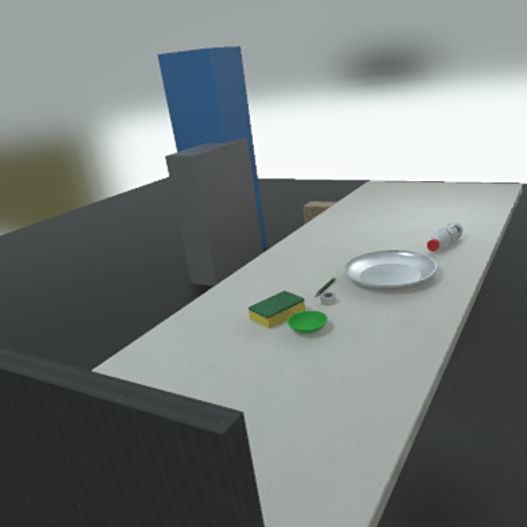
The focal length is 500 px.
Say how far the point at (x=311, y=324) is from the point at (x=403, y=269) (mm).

329mm

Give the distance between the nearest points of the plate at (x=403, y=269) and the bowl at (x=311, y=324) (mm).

150mm

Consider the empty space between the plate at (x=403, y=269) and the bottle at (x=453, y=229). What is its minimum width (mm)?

61mm

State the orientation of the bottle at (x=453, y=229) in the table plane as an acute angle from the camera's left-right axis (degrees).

46 degrees

